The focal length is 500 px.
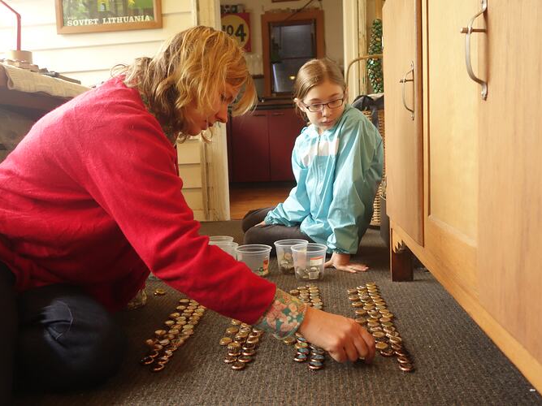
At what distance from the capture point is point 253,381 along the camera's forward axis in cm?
99

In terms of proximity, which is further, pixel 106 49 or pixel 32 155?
pixel 106 49

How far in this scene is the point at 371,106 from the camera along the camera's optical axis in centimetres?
260

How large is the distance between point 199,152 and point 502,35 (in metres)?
2.72

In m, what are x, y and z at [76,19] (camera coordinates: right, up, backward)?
(-1.27, 1.20, -3.26)

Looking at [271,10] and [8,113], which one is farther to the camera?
[271,10]

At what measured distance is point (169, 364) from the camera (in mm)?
1073

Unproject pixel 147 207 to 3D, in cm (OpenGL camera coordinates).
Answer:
(-21, -1, -83)

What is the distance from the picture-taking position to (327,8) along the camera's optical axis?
5932 millimetres

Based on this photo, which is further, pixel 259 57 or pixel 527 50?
pixel 259 57

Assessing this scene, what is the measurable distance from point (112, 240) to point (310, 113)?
122 cm

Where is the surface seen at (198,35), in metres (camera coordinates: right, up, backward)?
(-0.15, 0.34, -1.02)

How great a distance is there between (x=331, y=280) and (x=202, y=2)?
2.17 meters

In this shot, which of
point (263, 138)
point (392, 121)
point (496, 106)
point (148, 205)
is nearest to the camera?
point (496, 106)

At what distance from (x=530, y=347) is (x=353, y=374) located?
0.45 m

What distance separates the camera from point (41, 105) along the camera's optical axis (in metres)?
2.06

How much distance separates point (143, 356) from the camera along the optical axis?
3.70ft

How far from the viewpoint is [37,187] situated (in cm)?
100

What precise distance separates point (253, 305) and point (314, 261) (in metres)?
0.87

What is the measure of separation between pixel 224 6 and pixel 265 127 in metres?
1.65

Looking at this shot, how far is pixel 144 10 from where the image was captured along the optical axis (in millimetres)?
3186

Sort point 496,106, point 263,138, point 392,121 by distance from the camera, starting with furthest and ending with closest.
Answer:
point 263,138 > point 392,121 > point 496,106

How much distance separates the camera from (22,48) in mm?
3311
